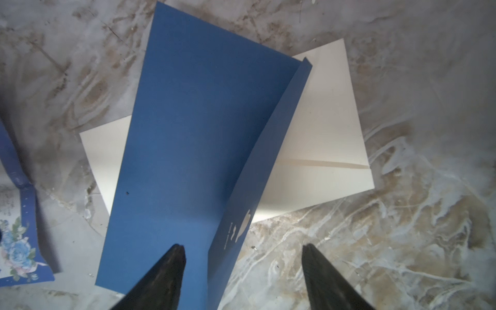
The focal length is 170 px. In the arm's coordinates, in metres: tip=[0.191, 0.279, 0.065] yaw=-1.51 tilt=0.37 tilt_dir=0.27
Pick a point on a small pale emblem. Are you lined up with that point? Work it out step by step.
Small pale emblem: pixel (243, 225)
Going straight down, the gripper lands at: (248, 224)
Gap right in the picture ~ -0.004 m
Gap up in the picture ~ 0.001 m
Picture right, in the arm's axes = (cos(yaw), sin(yaw)) = (cos(-1.51), sin(-1.51)) = (0.061, -0.998)
Picture up, in the arm's axes = (-sin(yaw), cos(yaw)) = (0.998, 0.061)
Move = gap right * picture right + gap up * picture up = -0.004 * (0.061, -0.998) + 0.001 * (0.998, 0.061) = (0.001, 0.004) m
Goal = tip + move = (0.191, 0.279) + (0.001, 0.004) = (0.192, 0.283) m
Length of the move = sqrt(0.001**2 + 0.004**2) = 0.004 m
Lined up (within 0.02 m)? 0.004 < 0.02, so yes
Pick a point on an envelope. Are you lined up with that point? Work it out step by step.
Envelope: pixel (193, 134)
Going straight down, the gripper lands at: (248, 224)
Gap right in the picture ~ -0.043 m
Gap up in the picture ~ 0.060 m
Picture right, in the arm's axes = (cos(yaw), sin(yaw)) = (cos(-1.51), sin(-1.51)) = (0.061, -0.998)
Picture up, in the arm's axes = (-sin(yaw), cos(yaw)) = (0.998, 0.061)
Move = gap right * picture right + gap up * picture up = -0.043 * (0.061, -0.998) + 0.060 * (0.998, 0.061) = (0.057, 0.047) m
Goal = tip + move = (0.191, 0.279) + (0.057, 0.047) = (0.248, 0.326) m
Length of the move = sqrt(0.057**2 + 0.047**2) = 0.074 m
Lined up (within 0.02 m)? 0.074 >= 0.02, so no
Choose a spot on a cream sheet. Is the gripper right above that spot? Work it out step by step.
Cream sheet: pixel (321, 134)
Going straight down, the gripper lands at: (248, 224)
Gap right in the picture ~ 0.055 m
Gap up in the picture ~ 0.061 m
Picture right, in the arm's axes = (cos(yaw), sin(yaw)) = (cos(-1.51), sin(-1.51)) = (0.061, -0.998)
Picture up, in the arm's axes = (-sin(yaw), cos(yaw)) = (0.998, 0.061)
Move = gap right * picture right + gap up * picture up = 0.055 * (0.061, -0.998) + 0.061 * (0.998, 0.061) = (0.064, -0.051) m
Goal = tip + move = (0.191, 0.279) + (0.064, -0.051) = (0.255, 0.228) m
Length of the move = sqrt(0.064**2 + (-0.051)**2) = 0.082 m
Lined up (within 0.02 m)? 0.082 >= 0.02, so no
